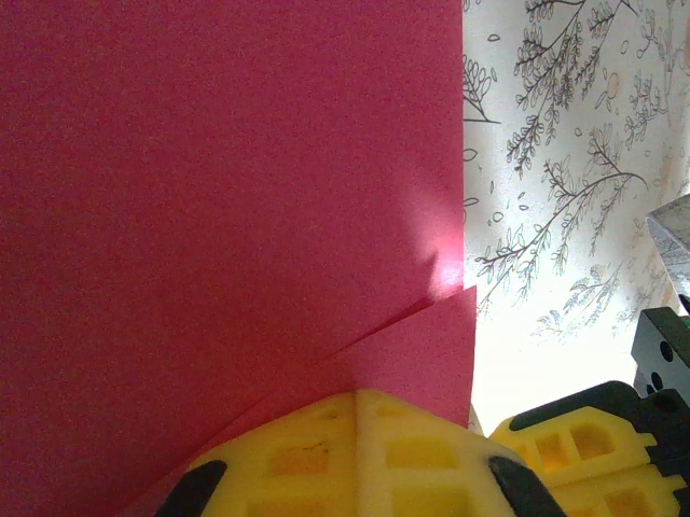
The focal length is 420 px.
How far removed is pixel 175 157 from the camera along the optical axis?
0.188 feet

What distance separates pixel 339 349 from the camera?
0.085 m

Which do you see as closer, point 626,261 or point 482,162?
point 482,162

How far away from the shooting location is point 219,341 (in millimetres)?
67

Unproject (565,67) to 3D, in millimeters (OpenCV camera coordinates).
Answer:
(64, -57, 123)

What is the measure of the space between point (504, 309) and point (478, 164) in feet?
0.164

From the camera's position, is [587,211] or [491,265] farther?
[587,211]

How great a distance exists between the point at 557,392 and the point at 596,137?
0.107 metres

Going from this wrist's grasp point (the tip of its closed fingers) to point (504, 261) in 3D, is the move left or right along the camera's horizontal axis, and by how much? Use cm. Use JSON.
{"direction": "right", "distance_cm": 4.4}

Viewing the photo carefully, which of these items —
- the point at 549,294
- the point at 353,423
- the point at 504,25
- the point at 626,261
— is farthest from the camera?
the point at 626,261

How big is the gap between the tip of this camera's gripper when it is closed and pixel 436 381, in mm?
25

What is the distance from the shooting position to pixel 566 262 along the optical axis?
0.156 meters

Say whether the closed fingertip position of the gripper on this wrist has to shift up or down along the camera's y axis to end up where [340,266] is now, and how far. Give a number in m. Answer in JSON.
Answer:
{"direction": "up", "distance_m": 0.033}

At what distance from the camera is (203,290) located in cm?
6.4

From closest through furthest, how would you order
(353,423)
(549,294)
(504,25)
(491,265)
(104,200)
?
(104,200)
(353,423)
(504,25)
(491,265)
(549,294)

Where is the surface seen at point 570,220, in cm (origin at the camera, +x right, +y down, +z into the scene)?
(7.9, -1.4, 14.9)

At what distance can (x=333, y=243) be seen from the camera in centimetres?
7.8

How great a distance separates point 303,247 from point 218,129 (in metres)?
0.024

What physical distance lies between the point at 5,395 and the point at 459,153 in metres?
0.093

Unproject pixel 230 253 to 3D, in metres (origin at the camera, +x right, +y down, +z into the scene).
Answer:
(-0.018, -0.001, 0.065)

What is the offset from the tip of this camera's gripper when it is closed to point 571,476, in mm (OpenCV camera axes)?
(61, 27, 23)

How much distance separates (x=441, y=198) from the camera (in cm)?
9.6

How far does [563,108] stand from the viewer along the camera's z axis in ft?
0.420

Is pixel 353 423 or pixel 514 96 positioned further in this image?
pixel 514 96

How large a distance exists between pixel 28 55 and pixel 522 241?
12.3 centimetres

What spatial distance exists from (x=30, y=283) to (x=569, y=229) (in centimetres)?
15.6

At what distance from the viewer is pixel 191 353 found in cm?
6.5
